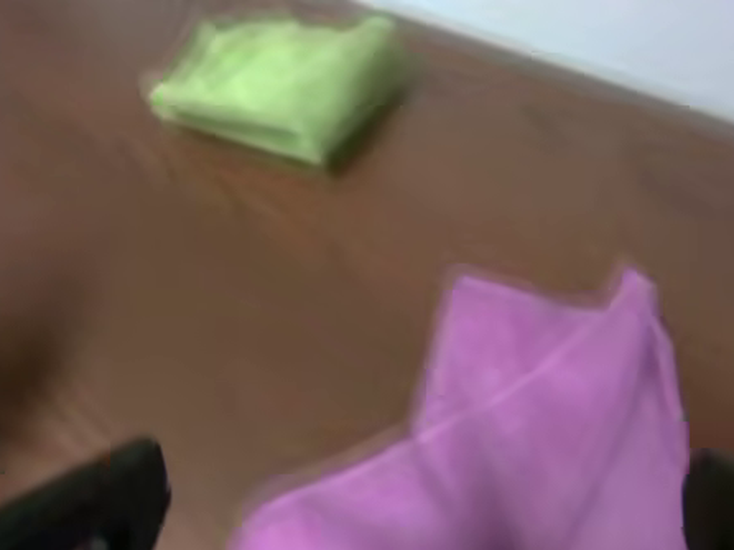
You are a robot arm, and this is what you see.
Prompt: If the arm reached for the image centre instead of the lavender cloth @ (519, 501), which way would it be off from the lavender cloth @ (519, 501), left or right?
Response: left

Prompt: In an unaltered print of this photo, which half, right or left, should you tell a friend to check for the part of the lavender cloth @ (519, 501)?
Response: right

